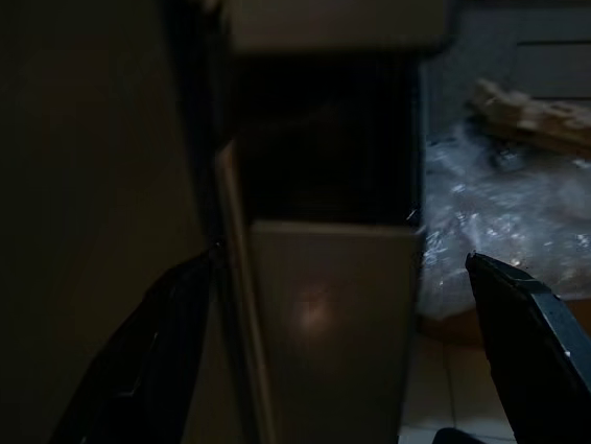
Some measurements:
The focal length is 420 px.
Question: I'm trying to figure out if pixel (x=267, y=37) or pixel (x=353, y=398) is closer to the camera. Which?
[A] pixel (x=267, y=37)
[B] pixel (x=353, y=398)
Answer: A

Question: Pixel (x=490, y=169) — depth?
[A] 175.8 cm
[B] 96.0 cm
[C] 52.4 cm
[D] 322.0 cm
Answer: B

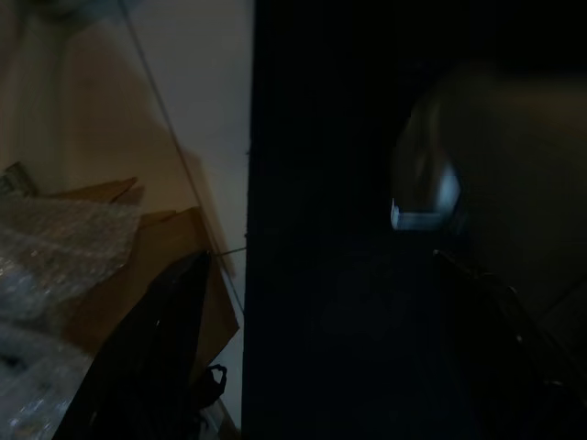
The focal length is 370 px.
Question: I'm trying to figure out if pixel (x=249, y=298) or pixel (x=227, y=59) is closer to the camera. Which?
[A] pixel (x=249, y=298)
[B] pixel (x=227, y=59)
Answer: B

Question: Pixel (x=83, y=235) — depth?
[A] 42.5 cm
[B] 80.9 cm
[C] 292.4 cm
[D] 153.8 cm
Answer: A

